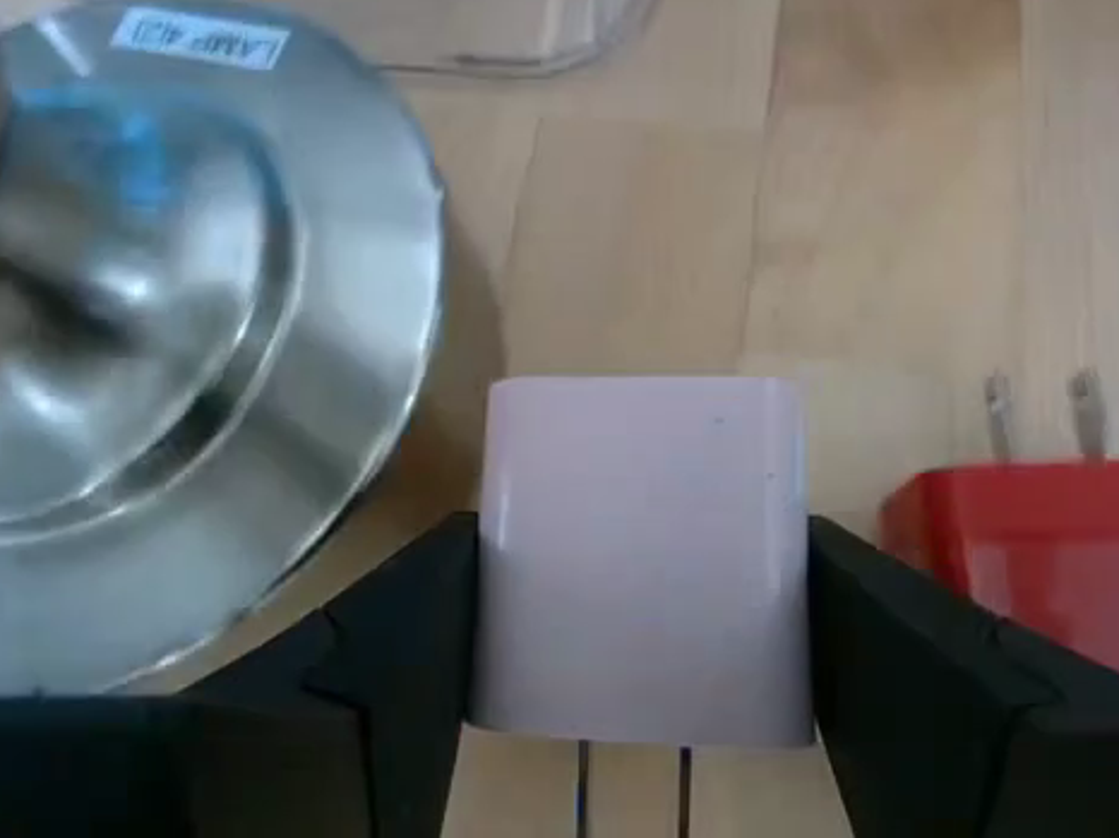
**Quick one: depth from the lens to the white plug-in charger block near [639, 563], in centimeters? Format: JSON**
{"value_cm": 9.2}

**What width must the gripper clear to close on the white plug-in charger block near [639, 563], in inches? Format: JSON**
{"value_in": 1.5}

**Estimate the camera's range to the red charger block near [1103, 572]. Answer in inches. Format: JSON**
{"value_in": 3.8}

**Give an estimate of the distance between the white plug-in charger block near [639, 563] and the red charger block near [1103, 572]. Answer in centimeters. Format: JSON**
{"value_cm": 5.9}

